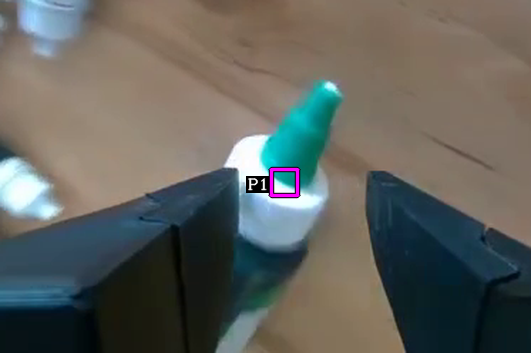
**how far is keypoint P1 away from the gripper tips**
1 centimetre

